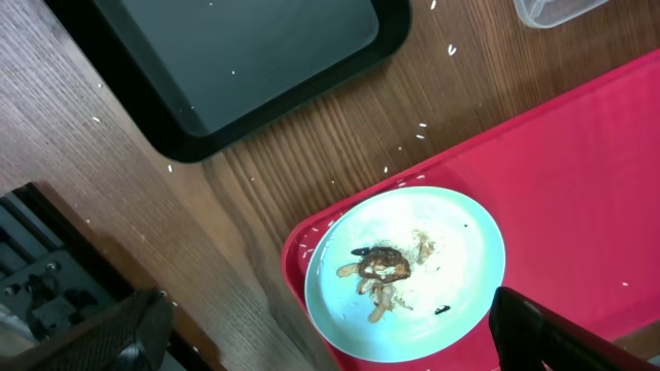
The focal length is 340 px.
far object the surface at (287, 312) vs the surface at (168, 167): The surface at (287, 312).
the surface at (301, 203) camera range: 28.6 cm.
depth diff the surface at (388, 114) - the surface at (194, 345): -5.4 cm.
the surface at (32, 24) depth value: 22.1 cm.
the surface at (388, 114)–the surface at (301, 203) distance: 10.3 cm.
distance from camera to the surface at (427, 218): 29.4 cm.
